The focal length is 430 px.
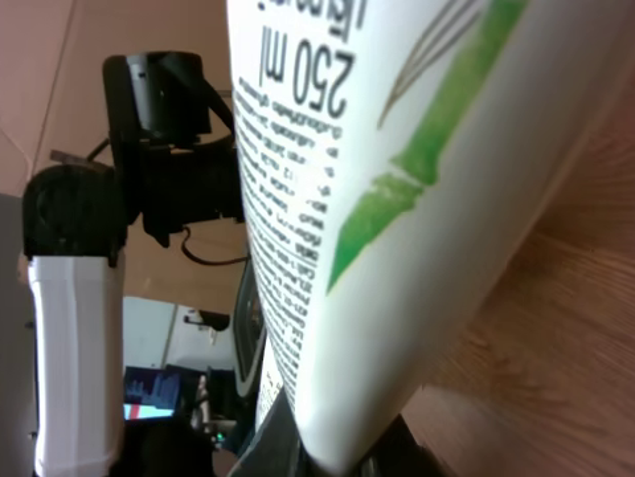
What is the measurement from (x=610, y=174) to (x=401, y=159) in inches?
20.07

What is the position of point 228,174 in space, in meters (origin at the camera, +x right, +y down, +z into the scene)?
(-0.070, -0.051, 0.343)

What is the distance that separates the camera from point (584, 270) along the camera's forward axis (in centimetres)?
46.0

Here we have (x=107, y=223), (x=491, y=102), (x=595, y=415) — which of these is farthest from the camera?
(x=595, y=415)

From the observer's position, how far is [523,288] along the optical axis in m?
0.536

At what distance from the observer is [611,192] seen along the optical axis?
448mm

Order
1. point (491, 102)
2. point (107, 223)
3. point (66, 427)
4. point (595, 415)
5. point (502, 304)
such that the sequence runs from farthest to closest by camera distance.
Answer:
point (502, 304), point (595, 415), point (66, 427), point (107, 223), point (491, 102)

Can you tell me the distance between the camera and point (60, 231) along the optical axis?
313 millimetres

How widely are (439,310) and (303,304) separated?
0.020 meters

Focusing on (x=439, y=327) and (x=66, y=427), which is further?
(x=66, y=427)

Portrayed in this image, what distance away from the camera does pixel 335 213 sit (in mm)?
58

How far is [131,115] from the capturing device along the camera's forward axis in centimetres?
31.8

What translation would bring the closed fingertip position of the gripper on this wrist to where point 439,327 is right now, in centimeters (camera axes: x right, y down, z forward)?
(1.5, -2.1, -3.0)

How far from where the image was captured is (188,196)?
1.115 ft

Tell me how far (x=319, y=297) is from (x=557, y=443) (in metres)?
0.508

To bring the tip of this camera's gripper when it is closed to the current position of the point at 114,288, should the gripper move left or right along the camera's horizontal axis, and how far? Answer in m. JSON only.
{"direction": "left", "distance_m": 0.160}

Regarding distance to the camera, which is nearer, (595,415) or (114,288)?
(114,288)

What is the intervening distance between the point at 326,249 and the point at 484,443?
58.9 cm

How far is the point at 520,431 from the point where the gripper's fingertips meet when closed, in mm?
505

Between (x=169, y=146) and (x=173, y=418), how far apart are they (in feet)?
0.885

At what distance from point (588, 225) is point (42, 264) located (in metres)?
0.525

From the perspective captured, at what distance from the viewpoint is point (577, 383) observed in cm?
44.0

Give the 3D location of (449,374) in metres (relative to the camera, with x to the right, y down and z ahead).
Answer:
(0.198, 0.204, 0.638)

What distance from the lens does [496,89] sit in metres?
0.049

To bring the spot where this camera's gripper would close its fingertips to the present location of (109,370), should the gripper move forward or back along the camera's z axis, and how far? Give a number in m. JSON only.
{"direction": "forward", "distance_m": 0.255}

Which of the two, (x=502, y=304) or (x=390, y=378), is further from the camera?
(x=502, y=304)

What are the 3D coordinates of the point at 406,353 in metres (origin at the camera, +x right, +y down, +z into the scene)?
(0.014, 0.018, 0.065)
